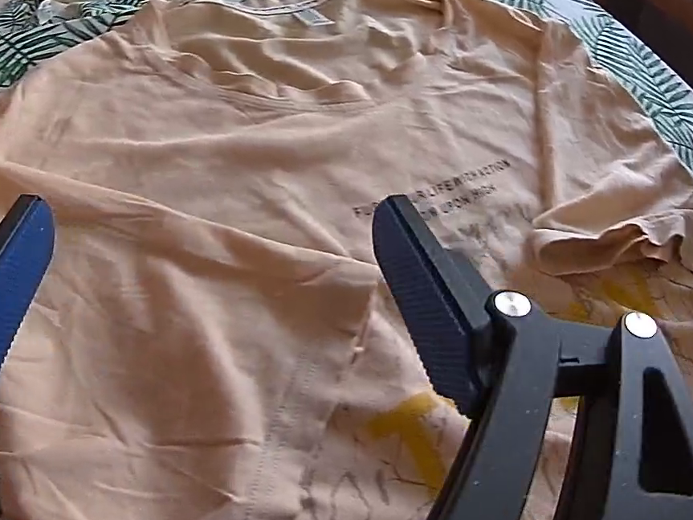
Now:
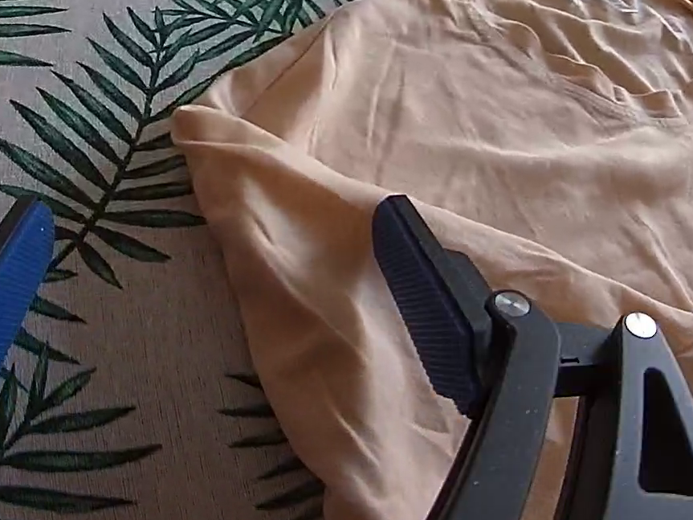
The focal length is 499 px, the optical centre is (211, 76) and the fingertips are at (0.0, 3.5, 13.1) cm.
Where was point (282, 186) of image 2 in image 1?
out of view
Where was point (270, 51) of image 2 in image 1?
out of view
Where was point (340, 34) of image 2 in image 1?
[28, 82]
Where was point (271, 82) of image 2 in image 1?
out of view
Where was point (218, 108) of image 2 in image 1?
out of view
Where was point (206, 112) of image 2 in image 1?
out of view
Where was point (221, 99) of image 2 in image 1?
out of view
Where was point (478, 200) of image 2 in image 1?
[108, 174]
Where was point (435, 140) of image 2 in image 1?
[88, 140]
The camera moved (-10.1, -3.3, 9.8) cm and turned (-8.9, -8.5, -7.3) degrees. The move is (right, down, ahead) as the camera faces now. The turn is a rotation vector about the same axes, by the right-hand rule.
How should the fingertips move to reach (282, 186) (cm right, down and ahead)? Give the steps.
Match in image 1: out of view, so can't triangulate
Depth: about 12.2 cm
Right of the camera = (x - centre x) * depth / focal length = (282 - 211) * 12.2 / 499 = 1.7 cm
Down from the camera = (y - centre y) * depth / focal length = (186 - 76) * 12.2 / 499 = 2.7 cm
From the fingertips = (right, down, depth) - fingertips = (1.7, 2.7, 12.2) - (0.0, 3.5, 13.1) = (1.7, -0.8, -0.9) cm
Between the fingers? yes
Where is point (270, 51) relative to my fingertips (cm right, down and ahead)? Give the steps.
Match in image 1: out of view, so can't triangulate
Depth: about 17.1 cm
Right of the camera = (x - centre x) * depth / focal length = (270 - 211) * 17.1 / 499 = 2.0 cm
Down from the camera = (y - centre y) * depth / focal length = (51 - 76) * 17.1 / 499 = -0.9 cm
From the fingertips = (right, down, depth) - fingertips = (2.0, -0.9, 17.1) - (0.0, 3.5, 13.1) = (2.0, -4.4, 4.0) cm
Between the fingers? no
